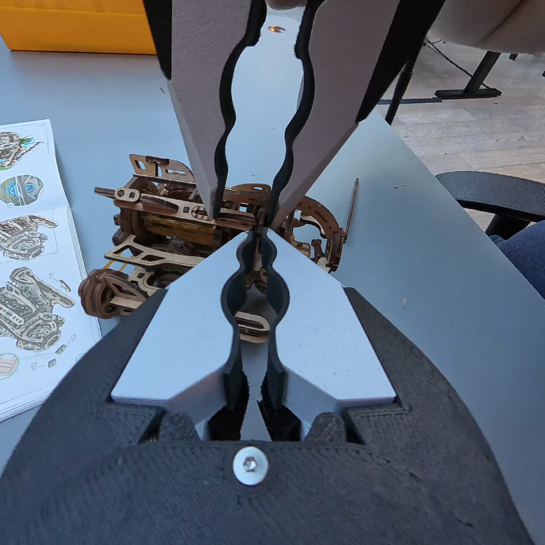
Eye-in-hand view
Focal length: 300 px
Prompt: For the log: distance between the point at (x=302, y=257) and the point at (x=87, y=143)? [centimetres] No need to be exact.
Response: Roughly 30 cm in a straight line.

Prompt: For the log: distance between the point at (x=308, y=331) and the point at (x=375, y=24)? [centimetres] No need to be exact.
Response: Roughly 10 cm in a straight line.

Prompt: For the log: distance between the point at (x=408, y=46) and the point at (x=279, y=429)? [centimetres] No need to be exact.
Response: Roughly 19 cm in a straight line.

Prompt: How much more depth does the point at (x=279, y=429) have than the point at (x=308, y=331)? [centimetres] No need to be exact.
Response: Roughly 9 cm.

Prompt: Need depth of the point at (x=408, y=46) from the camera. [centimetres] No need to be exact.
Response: Close to 10 cm.

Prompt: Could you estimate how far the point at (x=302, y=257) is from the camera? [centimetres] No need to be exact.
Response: Roughly 11 cm.

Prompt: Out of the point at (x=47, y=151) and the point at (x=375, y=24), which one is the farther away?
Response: That's the point at (x=47, y=151).

